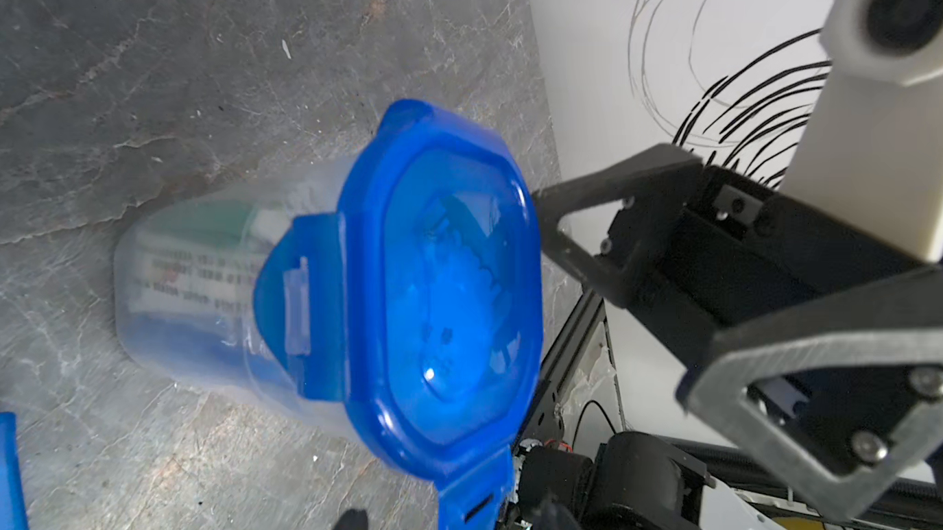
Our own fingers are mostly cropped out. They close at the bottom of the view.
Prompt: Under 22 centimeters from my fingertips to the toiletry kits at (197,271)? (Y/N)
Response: Y

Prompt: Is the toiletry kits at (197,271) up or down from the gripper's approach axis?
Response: up

